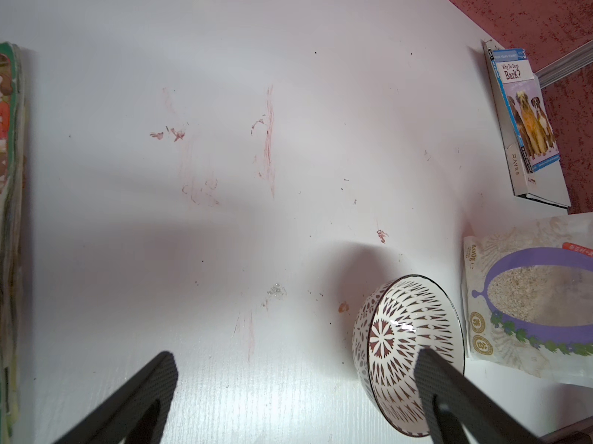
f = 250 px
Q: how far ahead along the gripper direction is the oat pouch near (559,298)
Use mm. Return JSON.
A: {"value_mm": 123}
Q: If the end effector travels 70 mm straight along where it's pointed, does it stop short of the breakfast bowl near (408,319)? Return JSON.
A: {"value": true}
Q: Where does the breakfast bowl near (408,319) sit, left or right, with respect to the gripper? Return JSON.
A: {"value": "right"}
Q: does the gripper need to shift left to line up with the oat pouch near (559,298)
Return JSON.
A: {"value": false}
